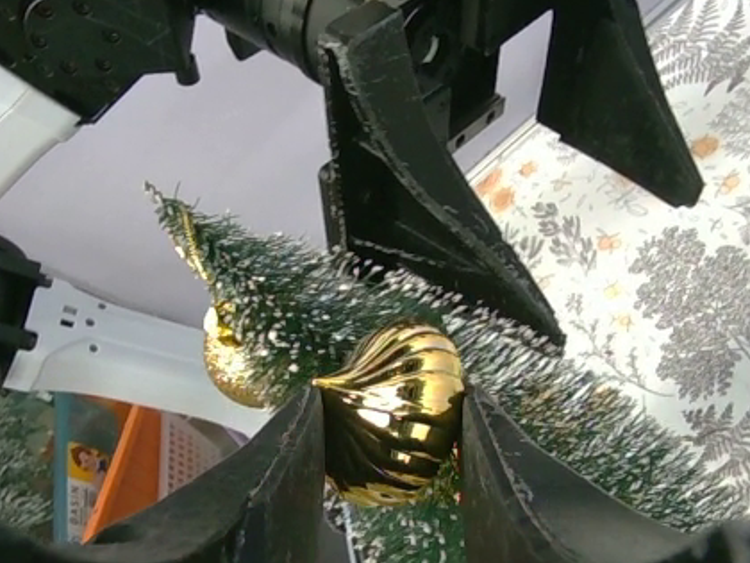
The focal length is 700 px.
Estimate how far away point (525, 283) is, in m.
0.217
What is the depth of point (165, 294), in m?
0.857
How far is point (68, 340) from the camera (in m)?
0.441
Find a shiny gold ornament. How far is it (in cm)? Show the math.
Location: (395, 399)
Opposite edges: (381, 330), (405, 502)
Span in the image = √((405 - 381)² + (502 - 330)²) = 174 px
True span ≈ 3.5 cm
Distance = focal length · true span / span in the image = 700 · 3.5 / 174 = 14.1 cm
